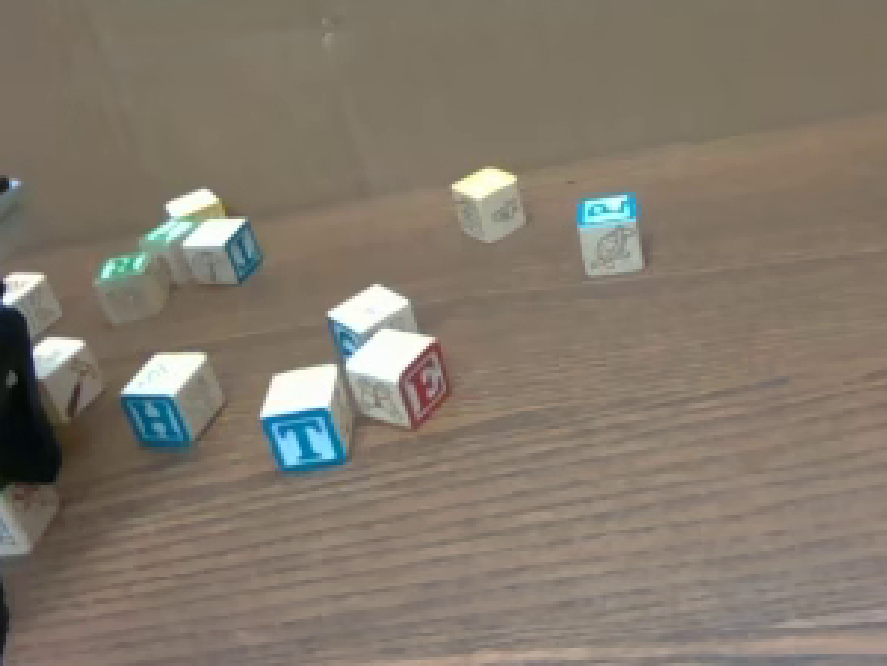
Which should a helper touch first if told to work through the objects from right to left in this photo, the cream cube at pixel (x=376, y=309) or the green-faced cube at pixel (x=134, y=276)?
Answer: The cream cube
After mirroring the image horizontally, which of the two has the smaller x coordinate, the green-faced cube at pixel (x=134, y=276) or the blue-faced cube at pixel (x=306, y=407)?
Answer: The blue-faced cube
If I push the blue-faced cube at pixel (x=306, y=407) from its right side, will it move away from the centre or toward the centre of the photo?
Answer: Away from the centre
